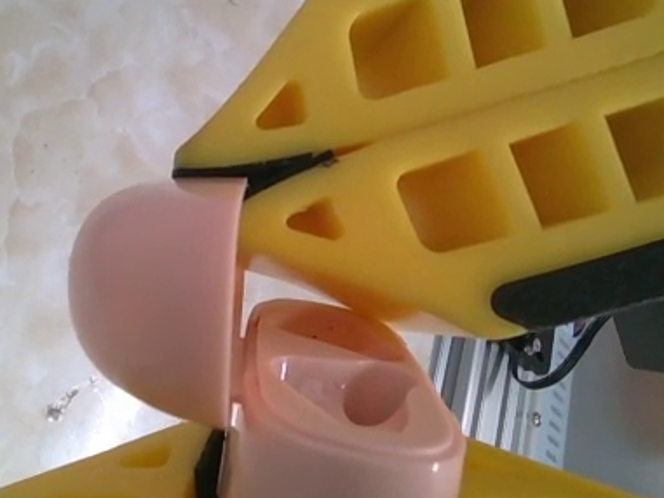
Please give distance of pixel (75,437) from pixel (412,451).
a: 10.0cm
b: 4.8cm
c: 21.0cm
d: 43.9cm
c: 21.0cm
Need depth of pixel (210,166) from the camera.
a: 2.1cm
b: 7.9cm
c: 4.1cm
b: 7.9cm
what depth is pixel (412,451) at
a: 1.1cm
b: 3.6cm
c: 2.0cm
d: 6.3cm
d: 6.3cm
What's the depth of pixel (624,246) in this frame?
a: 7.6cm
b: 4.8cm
a: 7.6cm
